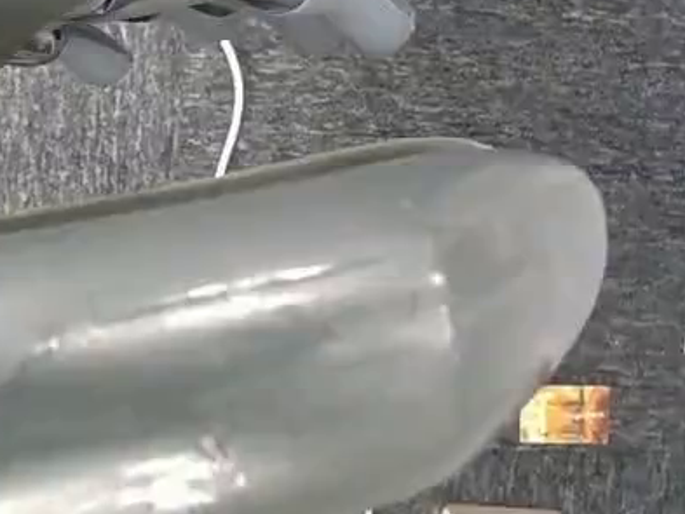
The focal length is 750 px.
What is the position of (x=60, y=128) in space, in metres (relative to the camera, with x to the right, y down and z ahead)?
(-0.267, -0.122, 0.673)

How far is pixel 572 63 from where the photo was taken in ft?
2.420

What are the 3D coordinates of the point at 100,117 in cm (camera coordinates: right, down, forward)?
(-23.0, -13.2, 67.8)

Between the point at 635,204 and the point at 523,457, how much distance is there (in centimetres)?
26.0

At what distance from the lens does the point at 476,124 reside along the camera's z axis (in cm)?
72.7

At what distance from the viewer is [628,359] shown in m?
0.755

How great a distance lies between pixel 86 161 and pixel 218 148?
0.126m

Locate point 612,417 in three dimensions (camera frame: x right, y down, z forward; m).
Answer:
(0.248, 0.150, 0.753)

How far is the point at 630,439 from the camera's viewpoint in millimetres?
758

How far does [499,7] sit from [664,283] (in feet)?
0.994

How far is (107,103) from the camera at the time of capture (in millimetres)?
678

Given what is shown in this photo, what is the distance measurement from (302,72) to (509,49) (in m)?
0.197

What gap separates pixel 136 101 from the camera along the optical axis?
682mm

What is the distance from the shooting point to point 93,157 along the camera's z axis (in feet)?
2.228

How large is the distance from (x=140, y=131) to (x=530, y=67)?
1.227 feet

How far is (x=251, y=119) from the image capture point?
0.697 meters

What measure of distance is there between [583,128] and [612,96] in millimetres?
41

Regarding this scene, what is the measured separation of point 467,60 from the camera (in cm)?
72.4
